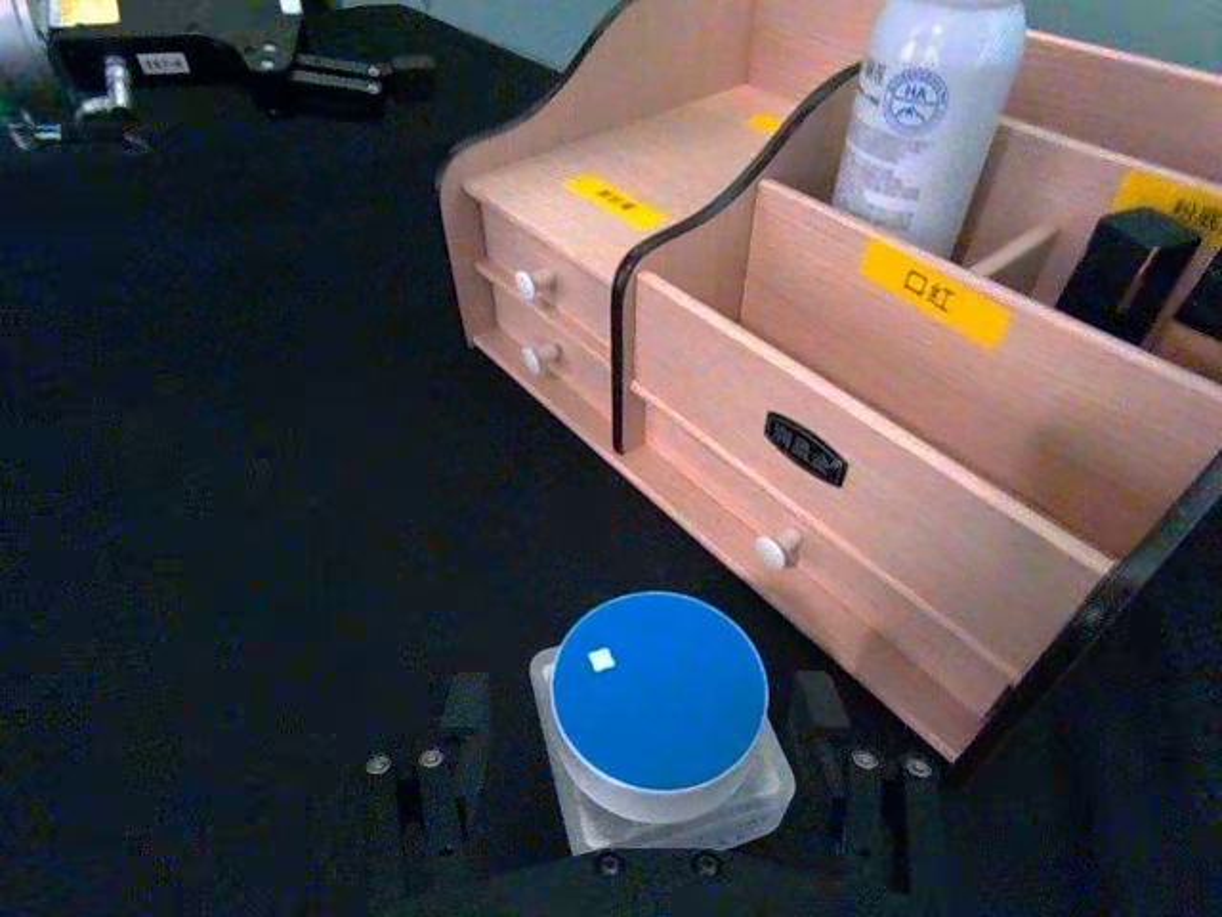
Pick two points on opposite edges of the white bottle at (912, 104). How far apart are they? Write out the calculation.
Physical size ≈ 4.4 cm
Endpoints: (858, 85), (994, 134)
Size in the image = √((994 − 858)² + (134 − 85)²) = 145 px
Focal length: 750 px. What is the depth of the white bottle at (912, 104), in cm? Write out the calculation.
Distance = focal length × physical size / size in the image = 750 × 4.4 / 145 = 22.8 cm
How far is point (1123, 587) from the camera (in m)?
0.154
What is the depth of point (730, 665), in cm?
19.3
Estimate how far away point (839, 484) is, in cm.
21.7
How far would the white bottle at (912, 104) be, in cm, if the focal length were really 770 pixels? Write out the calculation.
Distance = focal length × physical size / size in the image = 770 × 4.4 / 145 = 23.4 cm
